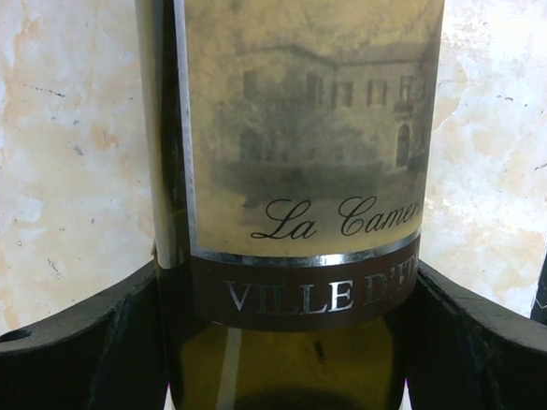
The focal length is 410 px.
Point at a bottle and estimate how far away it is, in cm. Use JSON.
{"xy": [289, 67], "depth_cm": 7.1}
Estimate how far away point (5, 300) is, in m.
0.21
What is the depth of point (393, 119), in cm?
7.9
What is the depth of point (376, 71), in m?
0.07
